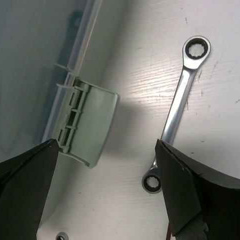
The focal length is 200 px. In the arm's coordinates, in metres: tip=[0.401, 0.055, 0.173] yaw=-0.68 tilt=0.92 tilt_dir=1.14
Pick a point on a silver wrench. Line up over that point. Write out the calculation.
Silver wrench: pixel (179, 95)
Going straight down, the gripper lands at: (141, 133)
Offset right in the picture ≈ 0.054 m
Offset up in the picture ≈ 0.057 m
Picture right, in the arm's axes = (cos(yaw), sin(yaw)) = (cos(-0.68), sin(-0.68)) = (0.778, -0.629)
Picture up, in the arm's axes = (-sin(yaw), cos(yaw)) = (0.629, 0.778)
Move = offset right · picture right + offset up · picture up = 0.054 · (0.778, -0.629) + 0.057 · (0.629, 0.778) = (0.078, 0.010) m
Goal = tip + move = (0.401, 0.055) + (0.078, 0.010) = (0.479, 0.065) m
Length of the move = √(0.078² + 0.010²) = 0.079 m
Lined up before the move (within 0.02 m)? 0.079 ≥ 0.02, so no
